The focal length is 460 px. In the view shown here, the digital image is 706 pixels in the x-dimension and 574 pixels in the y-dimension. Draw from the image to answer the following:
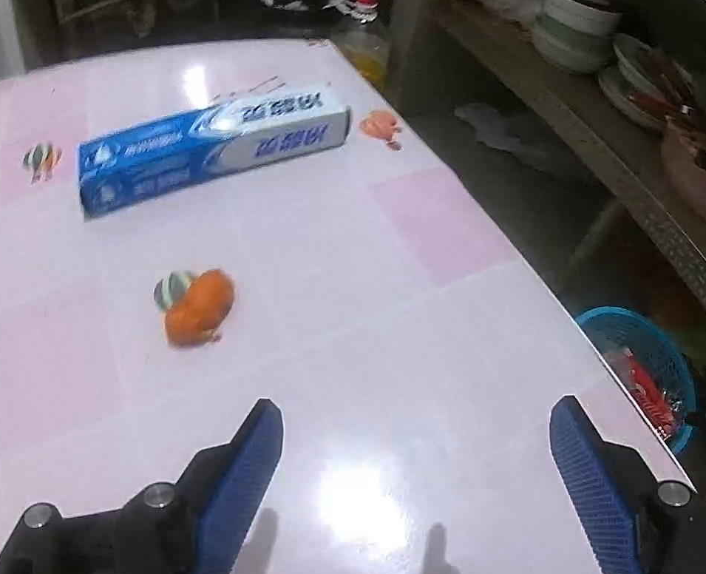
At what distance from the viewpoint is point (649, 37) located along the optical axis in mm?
826

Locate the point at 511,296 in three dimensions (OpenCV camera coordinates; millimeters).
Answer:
(102, 6, 280)

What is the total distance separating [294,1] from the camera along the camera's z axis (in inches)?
39.18

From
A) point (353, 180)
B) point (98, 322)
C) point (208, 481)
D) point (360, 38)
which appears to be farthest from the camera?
point (360, 38)

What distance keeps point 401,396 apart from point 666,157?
62.0 cm

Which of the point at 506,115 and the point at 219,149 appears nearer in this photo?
the point at 219,149

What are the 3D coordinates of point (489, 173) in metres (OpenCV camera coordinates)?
(0.333, -0.284, 1.066)

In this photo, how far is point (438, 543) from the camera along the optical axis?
190 millimetres

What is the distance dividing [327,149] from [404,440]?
0.739 feet

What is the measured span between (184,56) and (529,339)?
426 mm

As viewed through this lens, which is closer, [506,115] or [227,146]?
[227,146]

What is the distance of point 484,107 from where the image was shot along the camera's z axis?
1187mm

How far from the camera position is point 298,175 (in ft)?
1.05

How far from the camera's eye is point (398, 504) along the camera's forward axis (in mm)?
201

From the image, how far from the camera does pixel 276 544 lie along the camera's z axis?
185 mm

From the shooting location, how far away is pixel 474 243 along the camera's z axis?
30.2 cm

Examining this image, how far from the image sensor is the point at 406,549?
18.8 centimetres

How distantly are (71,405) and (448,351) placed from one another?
8.54 inches

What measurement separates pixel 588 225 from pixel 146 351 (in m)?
1.05

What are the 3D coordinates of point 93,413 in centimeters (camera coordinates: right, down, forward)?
(-14.2, 6.6, 20.9)

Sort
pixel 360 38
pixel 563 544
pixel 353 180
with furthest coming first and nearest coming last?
pixel 360 38, pixel 353 180, pixel 563 544

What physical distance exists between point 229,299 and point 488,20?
89.1 cm

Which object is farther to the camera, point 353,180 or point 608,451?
point 353,180
